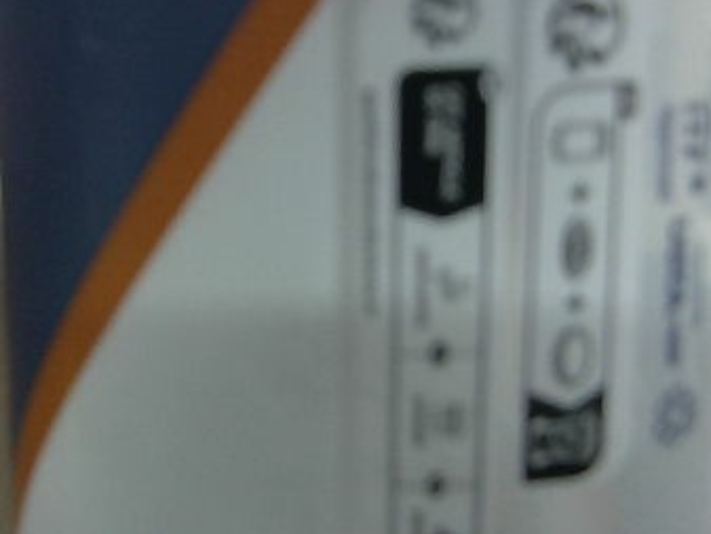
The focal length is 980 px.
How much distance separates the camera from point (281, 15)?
0.078m

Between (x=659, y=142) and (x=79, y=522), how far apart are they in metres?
0.064

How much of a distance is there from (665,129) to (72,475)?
6.3 cm

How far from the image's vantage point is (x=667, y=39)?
0.092m

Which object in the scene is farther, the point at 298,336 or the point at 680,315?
the point at 680,315

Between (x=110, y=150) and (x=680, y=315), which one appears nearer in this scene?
(x=110, y=150)

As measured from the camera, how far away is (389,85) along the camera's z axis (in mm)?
79

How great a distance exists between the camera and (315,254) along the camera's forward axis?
0.265ft

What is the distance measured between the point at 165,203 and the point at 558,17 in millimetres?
36

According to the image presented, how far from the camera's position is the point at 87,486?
0.087m

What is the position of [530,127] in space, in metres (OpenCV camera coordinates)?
(0.015, -0.012, 0.083)

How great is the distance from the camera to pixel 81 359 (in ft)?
0.281

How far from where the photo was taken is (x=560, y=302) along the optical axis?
8.7 cm

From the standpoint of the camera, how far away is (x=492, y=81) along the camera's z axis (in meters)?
0.081

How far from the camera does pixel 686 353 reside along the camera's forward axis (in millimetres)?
104

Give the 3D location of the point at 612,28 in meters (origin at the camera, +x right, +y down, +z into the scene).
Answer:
(0.022, -0.021, 0.086)

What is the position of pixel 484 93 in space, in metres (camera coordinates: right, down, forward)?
(0.011, -0.014, 0.081)

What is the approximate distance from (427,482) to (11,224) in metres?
0.045

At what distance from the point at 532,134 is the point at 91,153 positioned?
0.123 ft
